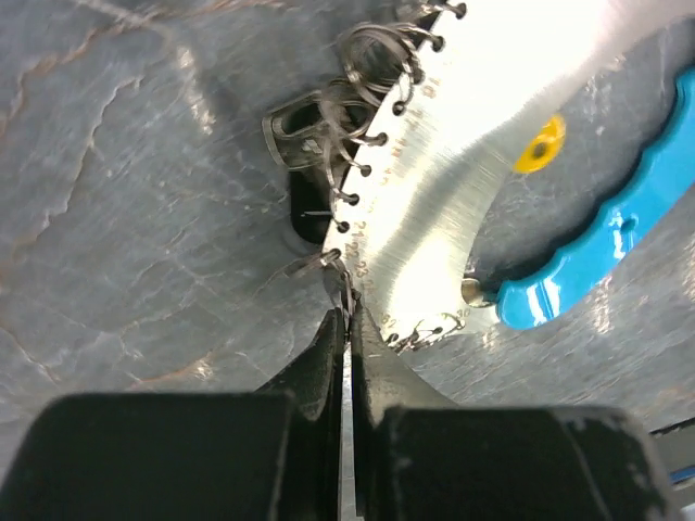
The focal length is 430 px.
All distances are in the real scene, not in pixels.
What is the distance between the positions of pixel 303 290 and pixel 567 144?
0.354ft

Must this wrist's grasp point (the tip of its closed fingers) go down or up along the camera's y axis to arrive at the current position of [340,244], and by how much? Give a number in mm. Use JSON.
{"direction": "up", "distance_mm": 24}

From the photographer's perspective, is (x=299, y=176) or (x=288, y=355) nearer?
(x=299, y=176)

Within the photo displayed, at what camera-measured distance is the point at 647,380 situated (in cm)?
23.5

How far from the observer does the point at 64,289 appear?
14.5 cm

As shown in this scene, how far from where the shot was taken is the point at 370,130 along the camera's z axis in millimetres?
124

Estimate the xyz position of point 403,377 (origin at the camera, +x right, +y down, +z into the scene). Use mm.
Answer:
(10, 24, 88)

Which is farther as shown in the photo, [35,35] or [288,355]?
[288,355]

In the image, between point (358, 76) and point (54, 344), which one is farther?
point (54, 344)

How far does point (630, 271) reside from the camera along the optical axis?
0.186 m

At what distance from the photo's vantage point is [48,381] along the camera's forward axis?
16.6cm

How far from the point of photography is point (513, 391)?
21.9 cm

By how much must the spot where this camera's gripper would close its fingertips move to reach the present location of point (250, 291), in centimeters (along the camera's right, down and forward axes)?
(-3.7, -0.8, 1.0)

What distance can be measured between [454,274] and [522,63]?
0.073 m

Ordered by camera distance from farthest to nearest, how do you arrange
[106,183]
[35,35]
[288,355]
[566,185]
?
[288,355] > [566,185] > [106,183] > [35,35]

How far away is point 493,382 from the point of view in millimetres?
213

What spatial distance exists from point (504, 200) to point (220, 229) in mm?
101

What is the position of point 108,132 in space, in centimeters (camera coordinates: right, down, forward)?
(-7.0, -3.7, 12.1)

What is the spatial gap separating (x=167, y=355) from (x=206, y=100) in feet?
0.333

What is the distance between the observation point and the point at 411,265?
152 millimetres

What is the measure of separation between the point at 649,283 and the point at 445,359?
9.9cm

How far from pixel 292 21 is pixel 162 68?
3.8cm

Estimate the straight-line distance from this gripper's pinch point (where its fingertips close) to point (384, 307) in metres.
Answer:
0.016

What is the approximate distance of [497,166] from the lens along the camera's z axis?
0.141 m

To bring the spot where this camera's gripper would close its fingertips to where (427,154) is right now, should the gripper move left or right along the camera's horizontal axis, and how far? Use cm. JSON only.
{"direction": "right", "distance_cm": 2.4}

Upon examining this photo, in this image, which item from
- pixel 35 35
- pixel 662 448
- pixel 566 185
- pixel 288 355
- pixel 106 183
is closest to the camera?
pixel 35 35

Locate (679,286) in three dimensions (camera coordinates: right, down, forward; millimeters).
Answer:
(152, 11, 197)
